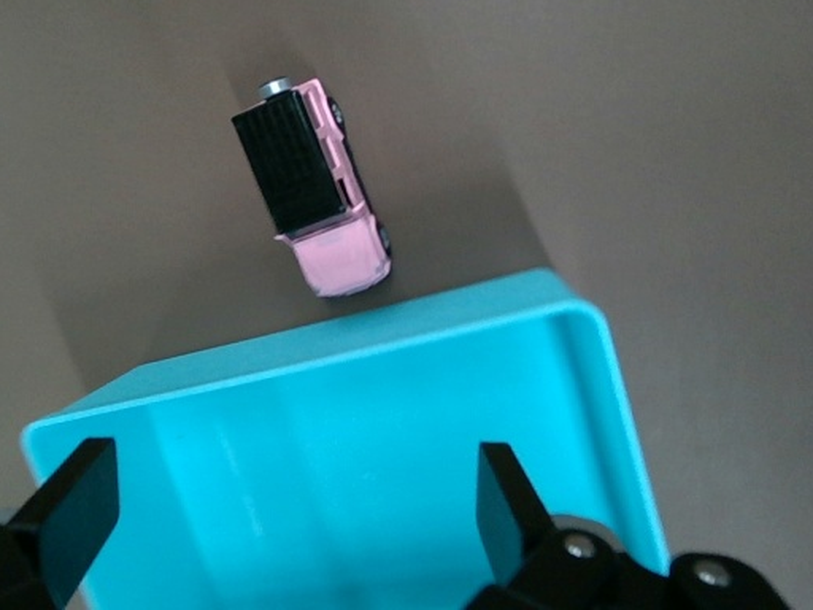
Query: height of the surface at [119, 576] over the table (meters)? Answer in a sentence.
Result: Its height is 0.08 m.
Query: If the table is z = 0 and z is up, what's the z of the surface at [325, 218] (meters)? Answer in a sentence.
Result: Its height is 0.04 m.
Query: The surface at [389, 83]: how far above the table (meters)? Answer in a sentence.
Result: It's 0.00 m up.
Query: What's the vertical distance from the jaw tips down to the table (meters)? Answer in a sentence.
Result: The tips are 0.23 m up.
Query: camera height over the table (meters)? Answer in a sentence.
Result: The camera is at 0.37 m.
